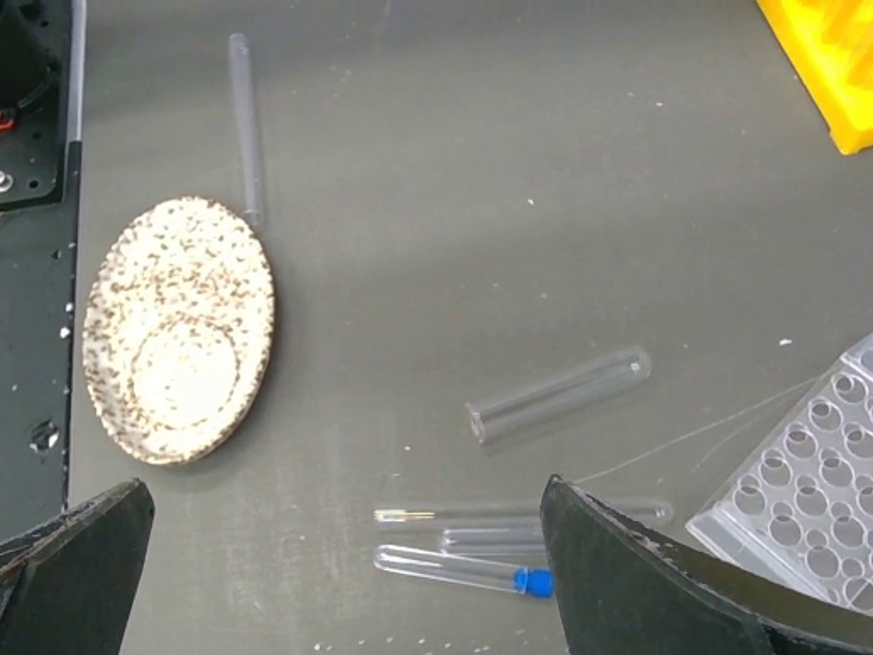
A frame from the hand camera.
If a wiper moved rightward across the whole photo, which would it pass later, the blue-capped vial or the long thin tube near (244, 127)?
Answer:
the blue-capped vial
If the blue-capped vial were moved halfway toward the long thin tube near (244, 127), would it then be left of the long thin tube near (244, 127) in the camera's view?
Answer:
no
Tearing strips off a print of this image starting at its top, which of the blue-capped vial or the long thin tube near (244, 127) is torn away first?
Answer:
the long thin tube
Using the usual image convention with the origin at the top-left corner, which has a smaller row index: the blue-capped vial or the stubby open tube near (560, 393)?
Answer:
the stubby open tube
